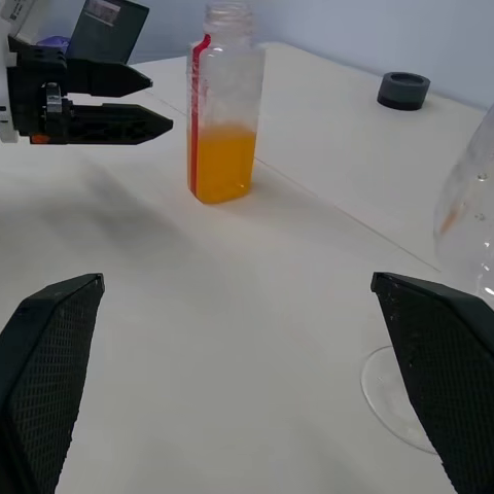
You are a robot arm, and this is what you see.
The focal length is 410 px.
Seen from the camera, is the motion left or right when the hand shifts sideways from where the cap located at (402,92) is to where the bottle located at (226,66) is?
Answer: left
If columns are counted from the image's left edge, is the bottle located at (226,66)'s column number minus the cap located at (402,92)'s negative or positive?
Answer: negative
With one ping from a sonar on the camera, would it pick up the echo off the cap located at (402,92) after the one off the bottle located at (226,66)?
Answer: yes
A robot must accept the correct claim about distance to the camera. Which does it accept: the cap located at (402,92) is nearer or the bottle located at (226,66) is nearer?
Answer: the bottle is nearer
